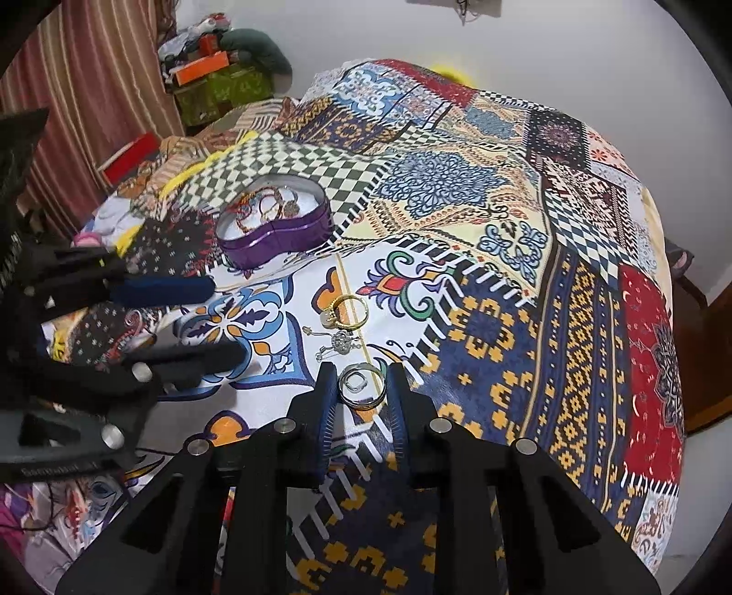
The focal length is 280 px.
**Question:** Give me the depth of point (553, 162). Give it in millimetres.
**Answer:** 389 millimetres

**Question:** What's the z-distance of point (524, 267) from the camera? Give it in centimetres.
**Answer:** 17.2 centimetres

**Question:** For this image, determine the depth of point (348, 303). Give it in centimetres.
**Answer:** 15.5 centimetres

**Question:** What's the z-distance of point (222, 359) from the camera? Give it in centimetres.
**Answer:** 10.7 centimetres

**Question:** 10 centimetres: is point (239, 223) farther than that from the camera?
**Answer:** yes

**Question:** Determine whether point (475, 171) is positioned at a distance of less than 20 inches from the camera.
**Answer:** yes

